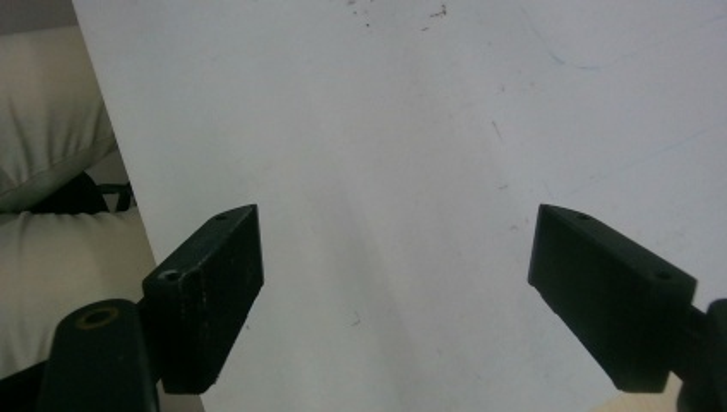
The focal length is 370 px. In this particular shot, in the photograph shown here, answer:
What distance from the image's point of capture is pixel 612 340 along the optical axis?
0.075 meters

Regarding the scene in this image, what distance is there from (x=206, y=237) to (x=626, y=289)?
8.6cm

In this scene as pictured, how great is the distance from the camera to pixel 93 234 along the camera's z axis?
0.358 m

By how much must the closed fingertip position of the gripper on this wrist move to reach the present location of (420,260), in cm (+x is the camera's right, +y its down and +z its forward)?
(2.8, 2.8, 12.2)

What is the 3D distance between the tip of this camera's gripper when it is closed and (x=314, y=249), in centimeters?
12.9

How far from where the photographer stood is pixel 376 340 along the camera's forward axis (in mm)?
224

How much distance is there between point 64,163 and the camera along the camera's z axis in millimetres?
436

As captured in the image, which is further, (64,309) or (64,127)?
(64,127)

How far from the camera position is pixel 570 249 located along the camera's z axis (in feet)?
0.287

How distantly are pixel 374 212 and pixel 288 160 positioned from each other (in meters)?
0.065

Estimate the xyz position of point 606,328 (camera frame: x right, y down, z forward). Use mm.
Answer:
(51, 26, 77)

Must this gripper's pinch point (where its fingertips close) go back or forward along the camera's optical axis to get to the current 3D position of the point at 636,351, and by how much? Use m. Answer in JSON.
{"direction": "back", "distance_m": 0.043}

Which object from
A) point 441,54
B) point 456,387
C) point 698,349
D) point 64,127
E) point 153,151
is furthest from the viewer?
point 64,127

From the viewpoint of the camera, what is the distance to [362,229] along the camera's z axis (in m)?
0.237

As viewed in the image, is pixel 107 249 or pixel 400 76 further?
pixel 107 249

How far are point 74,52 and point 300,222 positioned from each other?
36.5cm

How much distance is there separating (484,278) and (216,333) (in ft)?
0.629

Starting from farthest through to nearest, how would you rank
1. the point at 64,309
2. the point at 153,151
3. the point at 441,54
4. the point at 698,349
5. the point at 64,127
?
the point at 64,127, the point at 64,309, the point at 441,54, the point at 153,151, the point at 698,349

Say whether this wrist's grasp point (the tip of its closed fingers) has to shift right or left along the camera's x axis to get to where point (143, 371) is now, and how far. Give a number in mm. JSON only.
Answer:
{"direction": "left", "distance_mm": 40}

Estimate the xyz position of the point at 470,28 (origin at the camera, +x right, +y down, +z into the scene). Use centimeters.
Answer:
(7.8, -12.8, 26.9)

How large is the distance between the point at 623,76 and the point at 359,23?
193mm

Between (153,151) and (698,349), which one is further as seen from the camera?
(153,151)

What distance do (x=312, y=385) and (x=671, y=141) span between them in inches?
11.36

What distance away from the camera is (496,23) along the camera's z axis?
0.270m

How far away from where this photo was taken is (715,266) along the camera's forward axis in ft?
0.789

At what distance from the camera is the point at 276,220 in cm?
23.6

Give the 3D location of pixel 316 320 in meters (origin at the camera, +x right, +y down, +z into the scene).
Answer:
(-0.028, 0.069, 0.225)
